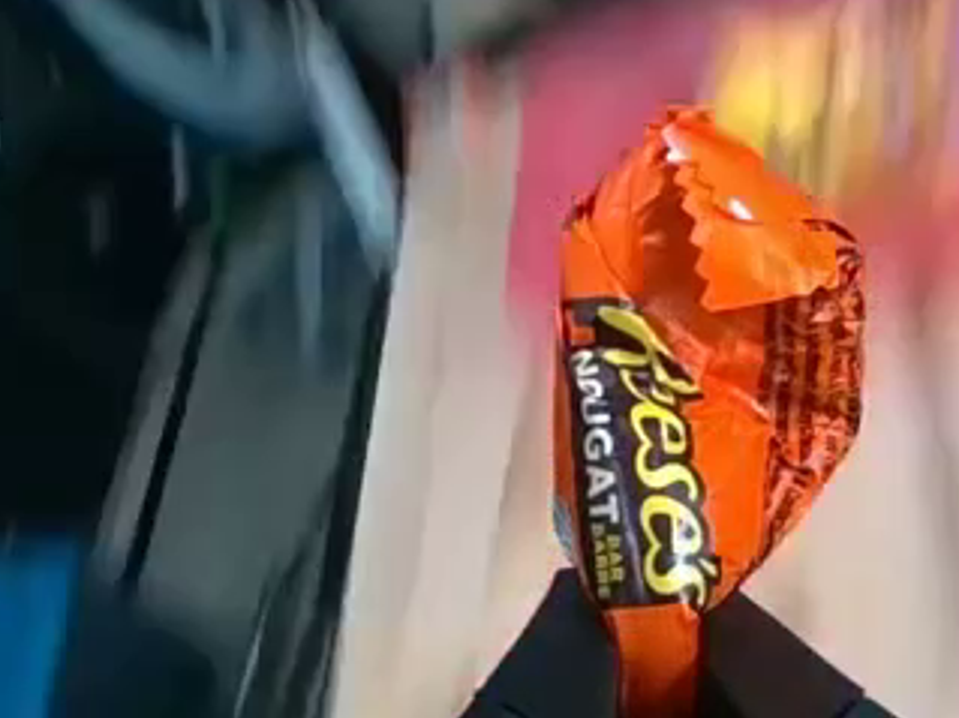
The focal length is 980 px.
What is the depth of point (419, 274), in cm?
65.3
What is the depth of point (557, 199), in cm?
53.4
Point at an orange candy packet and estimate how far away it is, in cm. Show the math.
Location: (710, 268)
Edge pixels: (557, 459), (830, 469)
Size in the image = sqrt((830 - 557)^2 + (469 - 459)^2) = 273 px
Physical size ≈ 2.8 cm
Depth = focal length * physical size / size in the image = 980 * 2.8 / 273 = 10.1 cm
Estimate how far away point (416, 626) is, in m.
0.507
